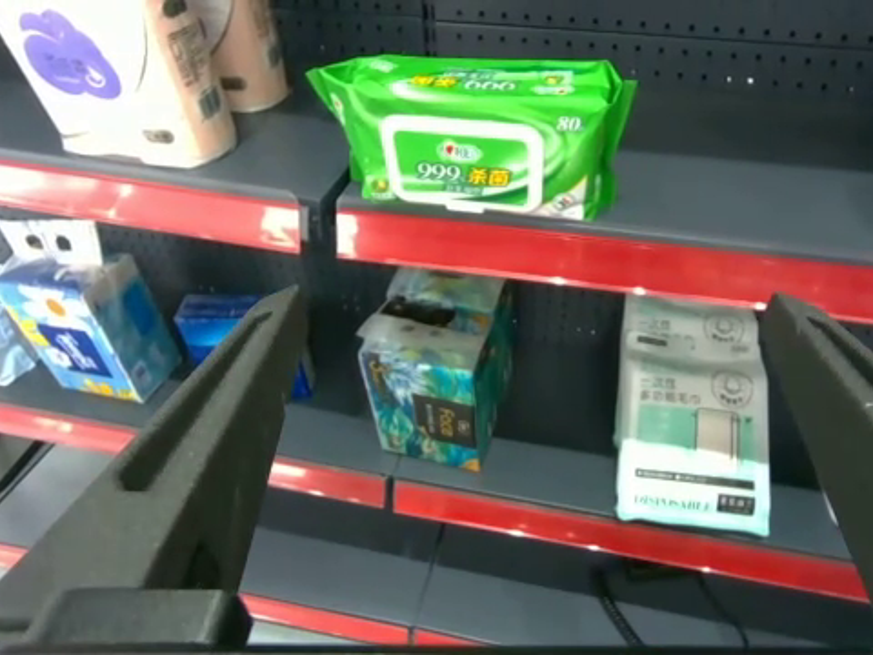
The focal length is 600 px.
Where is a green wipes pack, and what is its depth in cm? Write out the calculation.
Location: (470, 139)
Edges: (344, 133), (619, 140)
Apparent span = sqrt((619 - 344)^2 + (140 - 133)^2) = 275 px
True span ≈ 19.4 cm
Depth = focal length * true span / apparent span = 600 * 19.4 / 275 = 42.3 cm
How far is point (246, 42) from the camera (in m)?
0.541
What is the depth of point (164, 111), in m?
0.464
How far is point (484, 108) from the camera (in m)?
0.390
